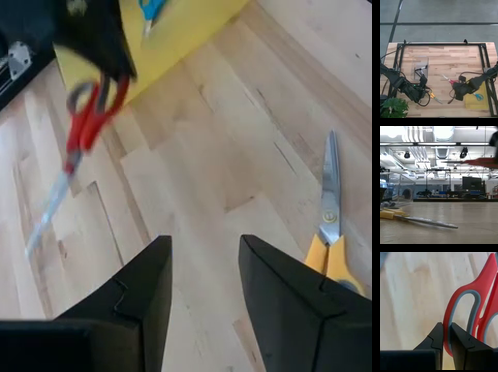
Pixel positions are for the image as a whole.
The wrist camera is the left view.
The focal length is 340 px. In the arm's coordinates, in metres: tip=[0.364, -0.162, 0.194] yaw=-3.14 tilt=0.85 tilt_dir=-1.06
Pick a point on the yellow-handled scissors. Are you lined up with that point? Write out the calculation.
Yellow-handled scissors: pixel (329, 222)
Going straight down, the gripper lands at: (309, 289)
Offset right in the picture ≈ 0.023 m
Offset up in the picture ≈ 0.053 m
Picture right, in the arm's axes = (cos(yaw), sin(yaw)) = (cos(-3.14), sin(-3.14)) = (-1.000, -0.002)
Picture up, in the arm's axes = (-sin(yaw), cos(yaw)) = (0.002, -1.000)
Move = offset right × picture right + offset up × picture up = 0.023 × (-1.000, -0.002) + 0.053 × (0.002, -1.000) = (-0.023, -0.053) m
Goal = tip + move = (0.364, -0.162) + (-0.023, -0.053) = (0.341, -0.215) m
Distance to move = √((-0.023)² + (-0.053)²) = 0.058 m
Lined up (within 0.02 m)? 0.058 ≥ 0.02, so no
